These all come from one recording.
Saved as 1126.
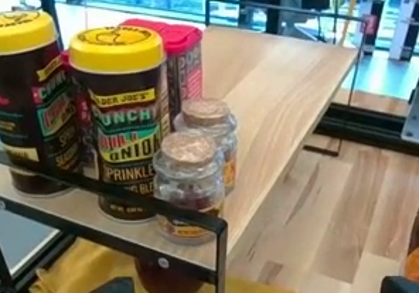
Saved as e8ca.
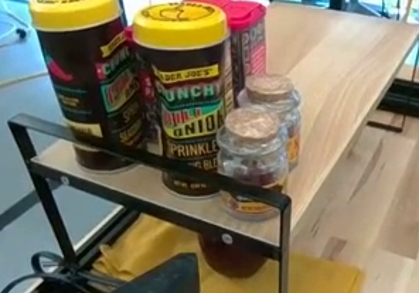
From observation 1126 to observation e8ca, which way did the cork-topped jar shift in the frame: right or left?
right
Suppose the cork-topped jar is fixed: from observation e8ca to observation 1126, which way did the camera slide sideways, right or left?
right
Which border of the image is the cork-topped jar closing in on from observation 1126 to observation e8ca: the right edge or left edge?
right edge
